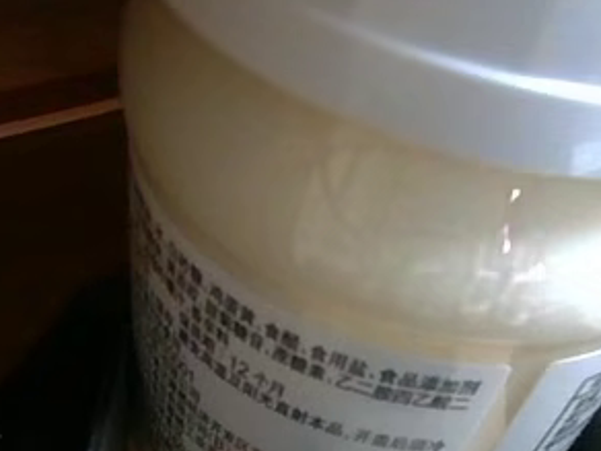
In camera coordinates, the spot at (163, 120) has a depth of 61 millimetres.
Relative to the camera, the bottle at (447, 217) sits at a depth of 55 millimetres.
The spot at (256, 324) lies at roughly 63 millimetres from the camera.
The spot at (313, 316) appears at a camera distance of 60 millimetres.
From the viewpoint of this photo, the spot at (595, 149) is 52 millimetres away.
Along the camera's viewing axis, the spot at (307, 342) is 62 millimetres out.
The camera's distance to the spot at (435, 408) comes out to 65 millimetres.
